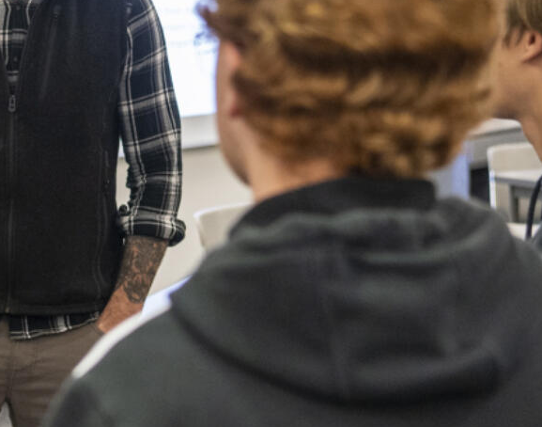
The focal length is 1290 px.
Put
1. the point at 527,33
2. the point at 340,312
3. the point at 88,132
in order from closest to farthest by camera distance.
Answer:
1. the point at 340,312
2. the point at 527,33
3. the point at 88,132

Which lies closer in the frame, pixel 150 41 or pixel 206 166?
pixel 150 41

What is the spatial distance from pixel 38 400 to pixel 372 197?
4.74ft

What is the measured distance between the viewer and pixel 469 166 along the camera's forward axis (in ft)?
21.6

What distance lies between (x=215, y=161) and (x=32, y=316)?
3252 mm

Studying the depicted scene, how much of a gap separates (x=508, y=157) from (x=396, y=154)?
461cm

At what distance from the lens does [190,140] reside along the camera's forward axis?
5180mm

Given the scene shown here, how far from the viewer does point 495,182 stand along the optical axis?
16.8ft

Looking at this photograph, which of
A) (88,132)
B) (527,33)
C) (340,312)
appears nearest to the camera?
(340,312)

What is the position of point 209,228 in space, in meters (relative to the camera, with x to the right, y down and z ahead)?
(-0.16, 0.04, 3.43)

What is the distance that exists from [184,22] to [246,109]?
14.5 feet

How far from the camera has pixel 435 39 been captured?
78cm

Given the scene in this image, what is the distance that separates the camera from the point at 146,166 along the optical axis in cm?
227

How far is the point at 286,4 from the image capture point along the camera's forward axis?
0.77m

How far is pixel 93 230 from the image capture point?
7.14 ft

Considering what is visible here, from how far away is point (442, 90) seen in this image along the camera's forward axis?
0.81 metres

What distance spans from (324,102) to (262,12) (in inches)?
2.6

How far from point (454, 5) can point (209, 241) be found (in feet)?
8.70

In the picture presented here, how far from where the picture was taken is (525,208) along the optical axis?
223 inches

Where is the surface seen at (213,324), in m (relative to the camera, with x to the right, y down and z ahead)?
(-0.03, 0.06, 0.76)

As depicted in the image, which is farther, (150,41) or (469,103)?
(150,41)

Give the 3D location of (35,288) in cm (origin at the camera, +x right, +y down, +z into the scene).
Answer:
(-39, 12, 212)
